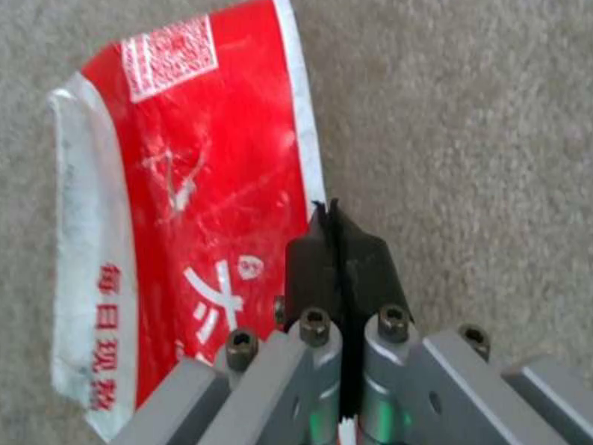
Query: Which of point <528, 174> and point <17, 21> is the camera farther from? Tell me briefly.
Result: point <17, 21>
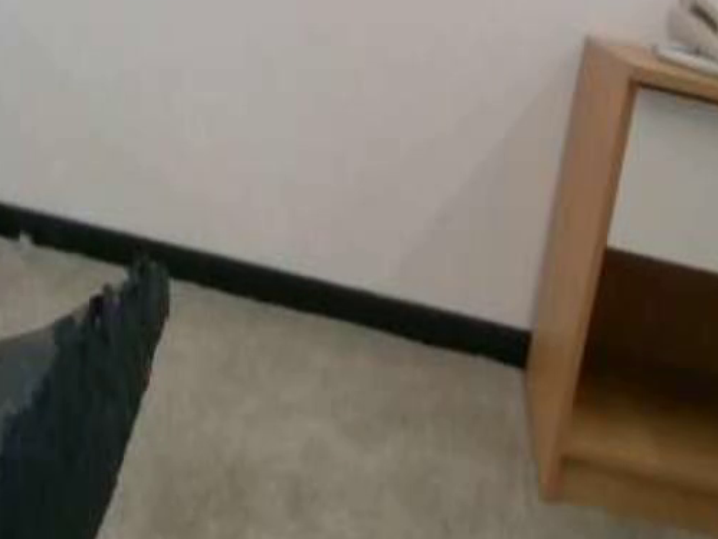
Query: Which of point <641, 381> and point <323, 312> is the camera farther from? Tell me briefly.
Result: point <323, 312>
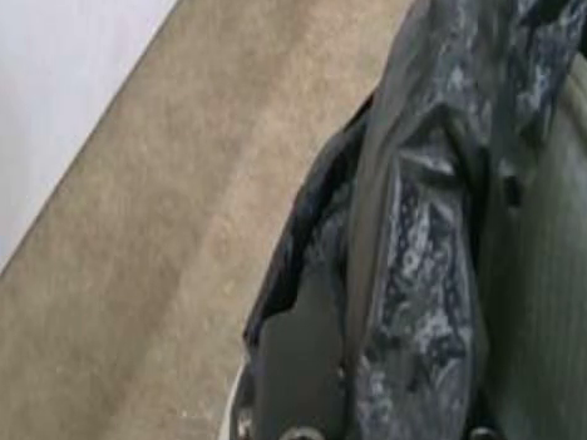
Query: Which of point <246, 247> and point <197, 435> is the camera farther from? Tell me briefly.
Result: point <246, 247>
